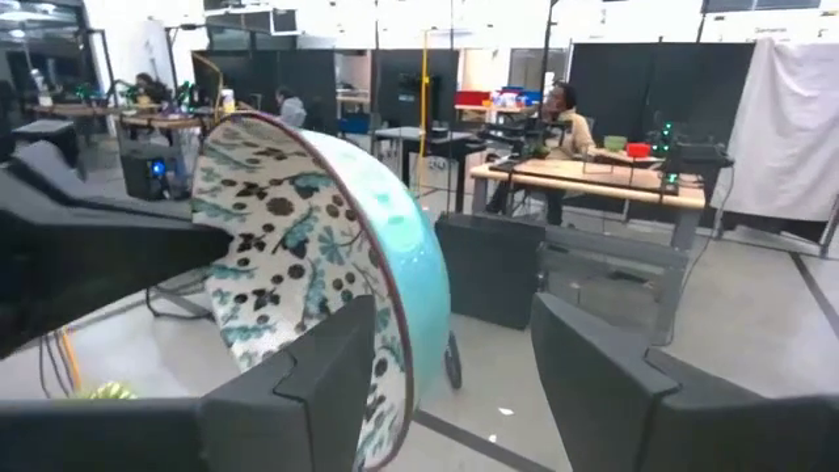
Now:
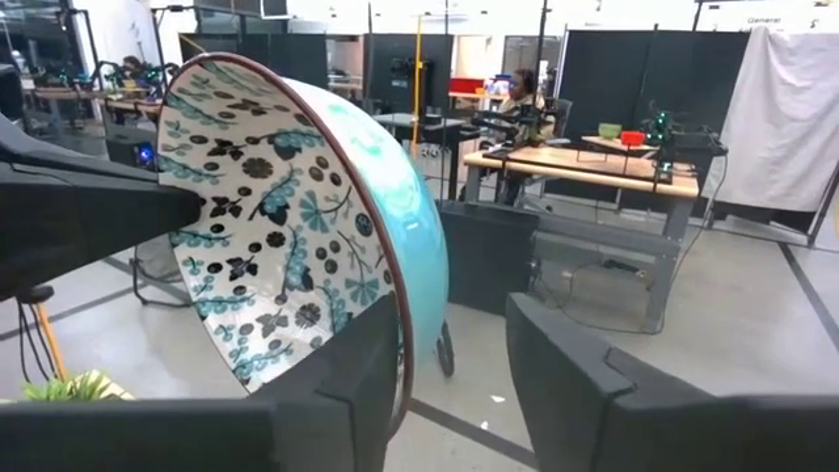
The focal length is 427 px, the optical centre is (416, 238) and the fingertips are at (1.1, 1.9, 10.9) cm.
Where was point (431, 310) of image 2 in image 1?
[434, 329]
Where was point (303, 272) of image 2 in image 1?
[321, 301]
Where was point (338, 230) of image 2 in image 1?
[353, 262]
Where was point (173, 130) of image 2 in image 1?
[207, 175]
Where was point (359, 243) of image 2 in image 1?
[372, 274]
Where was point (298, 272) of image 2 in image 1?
[316, 301]
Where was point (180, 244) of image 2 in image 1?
[210, 277]
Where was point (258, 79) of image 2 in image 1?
[281, 134]
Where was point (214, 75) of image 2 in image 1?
[242, 129]
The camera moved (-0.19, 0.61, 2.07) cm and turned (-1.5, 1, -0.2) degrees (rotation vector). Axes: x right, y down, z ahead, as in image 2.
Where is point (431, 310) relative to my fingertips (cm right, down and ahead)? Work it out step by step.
Match in image 1: (434, 329)
Lens distortion: small
Without the rotation = (434, 329) rotated by (1.5, -1, 0.2) degrees = (426, 317)
Disparity in y = 317 − 310 = 7 px, too small to triangulate
Estimated depth ≈ 11.1 cm
Right of the camera = (x − centre x) × depth ÷ focal length = (431 − 416) × 11.1 ÷ 427 = 0.4 cm
Down from the camera = (y − centre y) × depth ÷ focal length = (310 − 238) × 11.1 ÷ 427 = 1.9 cm
From the fingertips = (right, down, depth) − fingertips = (0.4, 1.9, 11.1) − (1.1, 1.9, 10.9) = (-0.7, 0.0, 0.2) cm
Between the fingers? yes
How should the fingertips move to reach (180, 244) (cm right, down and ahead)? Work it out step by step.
Match in image 1: (210, 277)
Lens distortion: small
Without the rotation = (210, 277) rotated by (1.5, -1, 0.2) degrees = (201, 265)
Disparity in x = 201 − 180 = 21 px
Pixels from centre = 201 − 416 = -215 px
Depth = (focal length × move right − pixels from centre × move ahead) ÷ disparity = (427 × (-0.19) − (-215) × 2.07) ÷ 21 = (-81.13 − (-445.05)) ÷ 21 = 363.92 ÷ 21 = 17.3 cm
Right of the camera = (x − centre x) × depth ÷ focal length = (180 − 416) × 17.3 ÷ 427 = -9.6 cm
Down from the camera = (y − centre y) × depth ÷ focal length = (244 − 238) × 17.3 ÷ 427 = 0.2 cm
From the fingertips = (right, down, depth) − fingertips = (-9.6, 0.2, 17.3) − (1.1, 1.9, 10.9) = (-10.7, -1.7, 6.4) cm
Between the fingers? no
